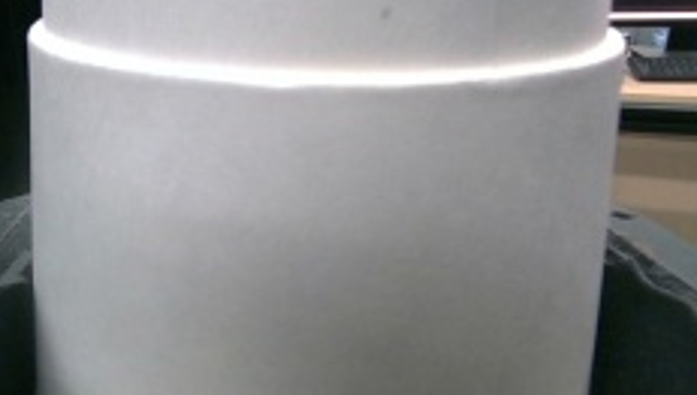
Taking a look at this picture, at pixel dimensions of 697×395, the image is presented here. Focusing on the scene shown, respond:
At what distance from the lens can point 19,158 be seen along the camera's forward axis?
1385 millimetres

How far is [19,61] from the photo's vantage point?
127.8 cm

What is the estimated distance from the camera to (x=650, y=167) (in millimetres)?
1437

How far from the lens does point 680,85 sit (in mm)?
1414

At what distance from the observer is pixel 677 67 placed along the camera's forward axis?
1.492 meters

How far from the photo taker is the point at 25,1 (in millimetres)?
1262

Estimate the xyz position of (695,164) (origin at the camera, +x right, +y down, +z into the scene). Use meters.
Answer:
(0.672, -0.066, 1.411)

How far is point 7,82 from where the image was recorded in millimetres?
1284

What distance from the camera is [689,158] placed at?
55.55 inches
